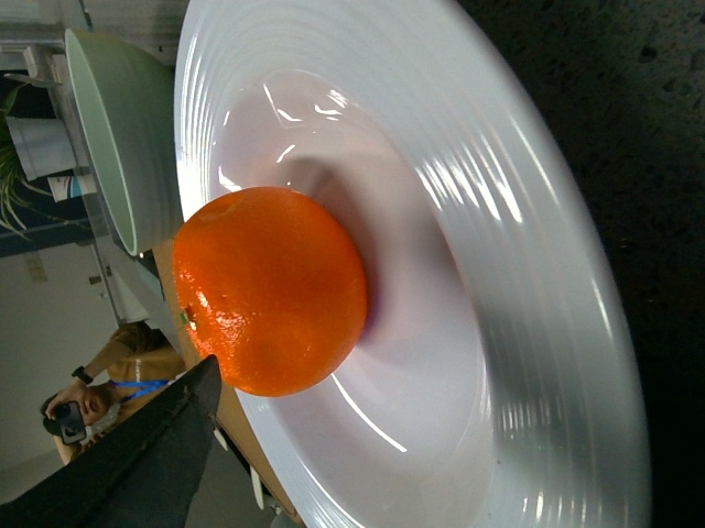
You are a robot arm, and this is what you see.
<question>What move do the gripper fingers need, in their own frame, to reach the orange?
(1) left: 32 mm, up: 4 mm and forward: 36 mm (2) right: 32 mm, up: 4 mm and forward: 36 mm</question>
<answer>(1) left: 32 mm, up: 4 mm and forward: 36 mm</answer>
<question>To line the hand up with the plate at pixel (404,450), how far left or right, and how far up or down?
(1) right: 11 mm and down: 64 mm (2) right: 11 mm and up: 64 mm</question>
<answer>(1) right: 11 mm and down: 64 mm</answer>
<question>How far forward of the tool tip is the plate at pixel (404,450), along the tool axis?
(1) 49 mm (2) 27 mm</question>
<answer>(2) 27 mm</answer>
